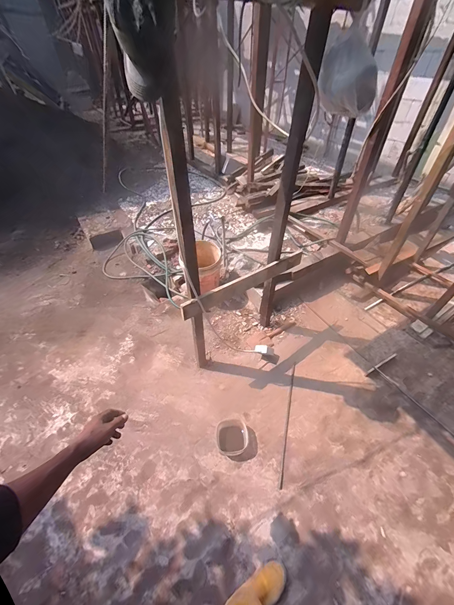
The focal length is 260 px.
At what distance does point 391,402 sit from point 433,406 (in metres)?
0.218

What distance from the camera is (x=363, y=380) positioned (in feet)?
4.951

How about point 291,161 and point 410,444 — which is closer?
point 291,161

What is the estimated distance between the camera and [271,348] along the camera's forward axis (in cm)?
166.0

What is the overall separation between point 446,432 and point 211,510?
1234mm

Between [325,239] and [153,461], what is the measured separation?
1.971 meters

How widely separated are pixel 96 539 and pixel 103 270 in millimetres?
1725

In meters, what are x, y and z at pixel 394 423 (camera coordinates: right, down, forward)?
(0.896, 0.645, 1.364)

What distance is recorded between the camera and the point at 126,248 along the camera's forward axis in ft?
7.200

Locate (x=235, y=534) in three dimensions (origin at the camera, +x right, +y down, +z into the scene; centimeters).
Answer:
(3.6, 95.8, 105.4)

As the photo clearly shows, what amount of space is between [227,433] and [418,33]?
7.115ft

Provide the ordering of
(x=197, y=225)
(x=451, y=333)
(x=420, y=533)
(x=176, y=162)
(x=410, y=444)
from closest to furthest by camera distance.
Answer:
(x=176, y=162), (x=420, y=533), (x=410, y=444), (x=451, y=333), (x=197, y=225)

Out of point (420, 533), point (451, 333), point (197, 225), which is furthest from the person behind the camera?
point (197, 225)

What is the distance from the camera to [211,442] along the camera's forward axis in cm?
128.8

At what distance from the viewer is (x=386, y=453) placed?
1.251 m

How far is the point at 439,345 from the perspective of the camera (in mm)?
1642

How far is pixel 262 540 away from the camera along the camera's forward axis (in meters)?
1.037

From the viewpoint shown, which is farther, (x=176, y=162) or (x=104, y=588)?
(x=104, y=588)

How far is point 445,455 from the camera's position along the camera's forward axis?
1.238 meters

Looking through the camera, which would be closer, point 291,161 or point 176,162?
point 176,162

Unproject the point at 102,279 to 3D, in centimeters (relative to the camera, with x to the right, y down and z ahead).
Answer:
(-100.9, -18.7, 207.2)

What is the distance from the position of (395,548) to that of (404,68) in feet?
7.298

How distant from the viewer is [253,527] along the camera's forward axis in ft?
3.509
